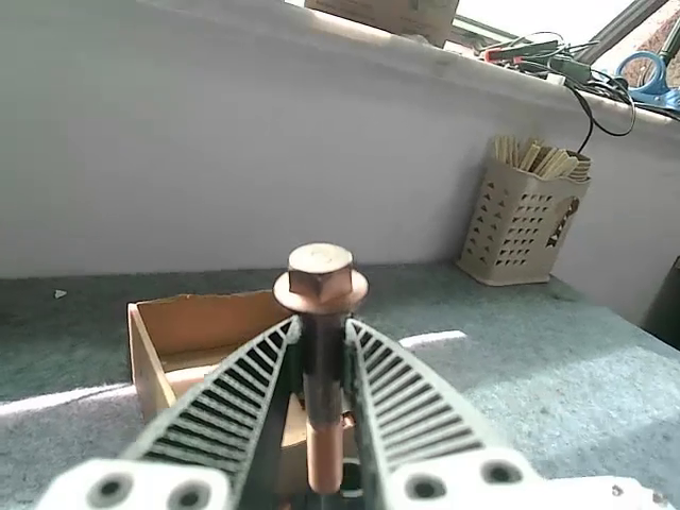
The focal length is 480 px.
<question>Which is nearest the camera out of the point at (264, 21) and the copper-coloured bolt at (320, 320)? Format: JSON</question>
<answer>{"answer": "copper-coloured bolt at (320, 320)"}</answer>
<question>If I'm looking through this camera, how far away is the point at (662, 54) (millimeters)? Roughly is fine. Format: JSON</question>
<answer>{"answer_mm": 1144}</answer>
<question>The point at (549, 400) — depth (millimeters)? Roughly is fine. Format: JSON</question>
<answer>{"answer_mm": 437}</answer>
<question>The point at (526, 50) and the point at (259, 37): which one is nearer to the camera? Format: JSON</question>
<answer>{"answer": "point at (259, 37)"}</answer>
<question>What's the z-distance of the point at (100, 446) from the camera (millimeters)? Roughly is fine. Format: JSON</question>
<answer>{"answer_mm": 287}</answer>
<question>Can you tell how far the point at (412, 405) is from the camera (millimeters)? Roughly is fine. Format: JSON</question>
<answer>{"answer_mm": 94}</answer>
